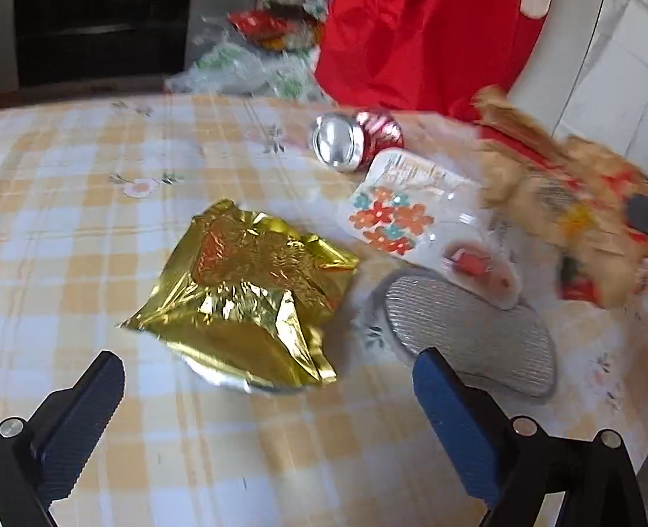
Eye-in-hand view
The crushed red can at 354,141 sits thirty-three centimetres from the camera.
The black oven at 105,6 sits one hundred twelve centimetres from the camera.
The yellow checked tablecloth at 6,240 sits nineteen centimetres from the camera.
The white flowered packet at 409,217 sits thirty centimetres from the camera.
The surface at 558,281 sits thirty-four centimetres from the camera.
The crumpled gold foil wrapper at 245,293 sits nineteen centimetres from the camera.
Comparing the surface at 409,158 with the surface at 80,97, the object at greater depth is the surface at 80,97.
